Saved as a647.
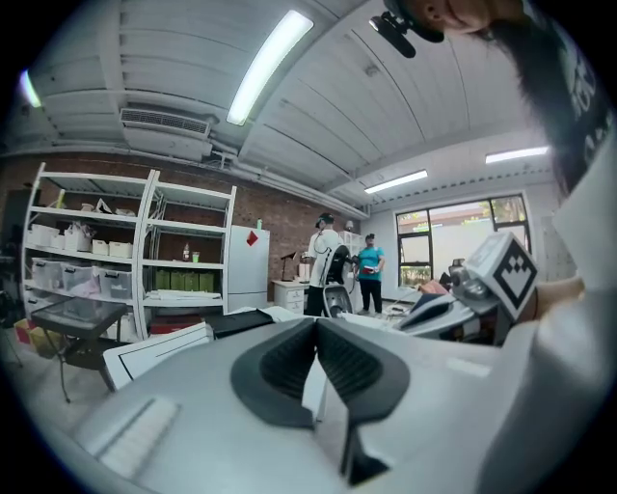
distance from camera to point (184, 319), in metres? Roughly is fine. 1.4 m
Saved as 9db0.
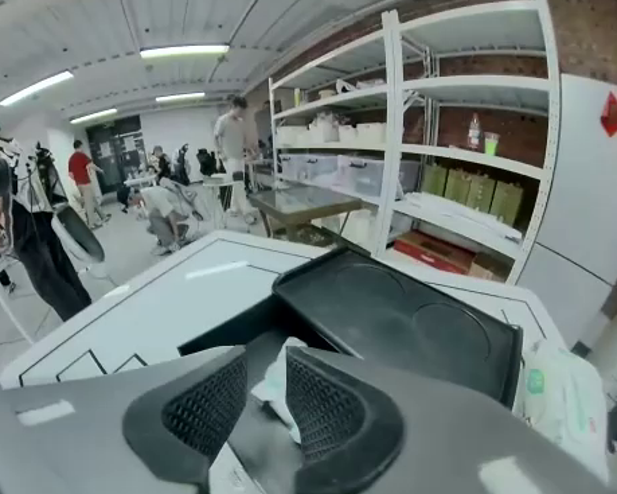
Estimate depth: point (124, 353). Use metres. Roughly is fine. 0.2 m
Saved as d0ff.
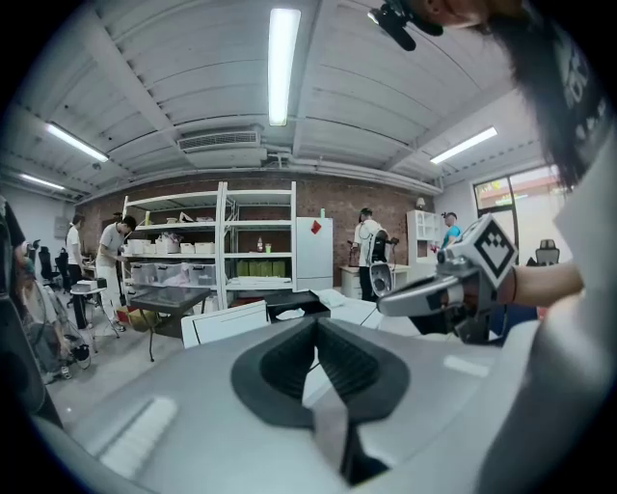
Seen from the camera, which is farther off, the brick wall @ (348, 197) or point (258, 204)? the brick wall @ (348, 197)
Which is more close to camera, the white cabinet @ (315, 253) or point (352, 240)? the white cabinet @ (315, 253)
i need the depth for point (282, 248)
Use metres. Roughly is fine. 2.6 m
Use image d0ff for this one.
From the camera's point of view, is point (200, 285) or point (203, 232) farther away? point (203, 232)
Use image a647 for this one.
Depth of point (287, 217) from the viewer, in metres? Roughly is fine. 3.0 m
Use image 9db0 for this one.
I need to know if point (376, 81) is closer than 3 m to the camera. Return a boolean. true
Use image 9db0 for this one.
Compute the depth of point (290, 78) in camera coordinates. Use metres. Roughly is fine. 2.1 m
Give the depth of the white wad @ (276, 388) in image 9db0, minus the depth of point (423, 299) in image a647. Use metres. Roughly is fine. -1.0 m
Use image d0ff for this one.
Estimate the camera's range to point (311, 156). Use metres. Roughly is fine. 2.7 m
